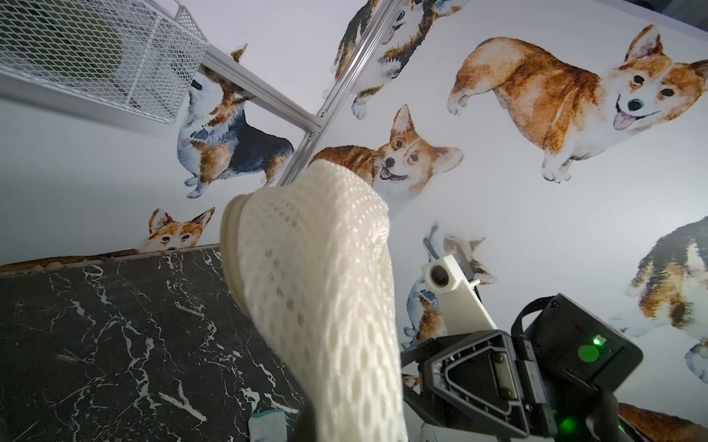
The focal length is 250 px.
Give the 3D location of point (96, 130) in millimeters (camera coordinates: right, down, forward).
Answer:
(-372, -120, 368)

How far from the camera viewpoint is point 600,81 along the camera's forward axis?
493 millimetres

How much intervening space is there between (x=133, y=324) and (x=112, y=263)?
0.141 metres

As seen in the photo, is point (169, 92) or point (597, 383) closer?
point (597, 383)

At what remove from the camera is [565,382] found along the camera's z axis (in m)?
0.253

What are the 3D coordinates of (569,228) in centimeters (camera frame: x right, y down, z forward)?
(46.2, 2.5, 51.0)

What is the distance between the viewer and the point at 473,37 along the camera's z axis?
23.32 inches

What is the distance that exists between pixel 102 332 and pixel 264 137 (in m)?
0.465

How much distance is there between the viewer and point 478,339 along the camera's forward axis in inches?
8.50

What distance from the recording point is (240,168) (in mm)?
632

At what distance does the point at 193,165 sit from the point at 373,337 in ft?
1.898

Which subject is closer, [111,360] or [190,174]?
[111,360]

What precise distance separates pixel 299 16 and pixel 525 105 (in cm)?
51.5

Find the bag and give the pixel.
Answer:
[325, 287]

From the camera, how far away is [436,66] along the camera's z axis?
627mm

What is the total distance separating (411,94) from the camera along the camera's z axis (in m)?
0.650

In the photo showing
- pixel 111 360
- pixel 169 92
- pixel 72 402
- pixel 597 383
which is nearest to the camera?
pixel 597 383

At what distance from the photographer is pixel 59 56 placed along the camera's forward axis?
21.4 centimetres
